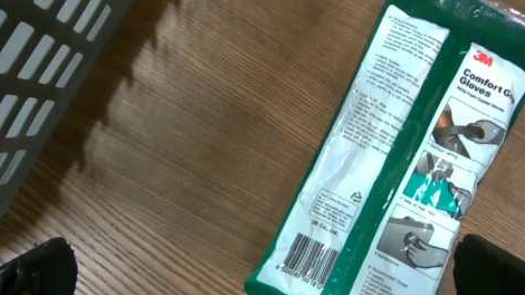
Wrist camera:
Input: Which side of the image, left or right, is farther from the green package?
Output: left
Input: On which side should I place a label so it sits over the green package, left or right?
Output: right
